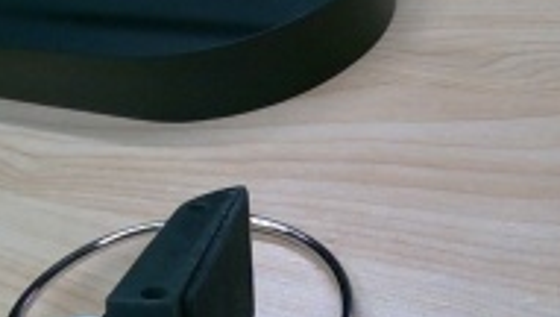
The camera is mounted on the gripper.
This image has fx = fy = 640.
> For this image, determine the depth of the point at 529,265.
16.8 cm
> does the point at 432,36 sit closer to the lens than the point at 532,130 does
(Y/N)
N
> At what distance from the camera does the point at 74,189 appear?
24.1 cm
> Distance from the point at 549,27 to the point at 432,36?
4.7 cm
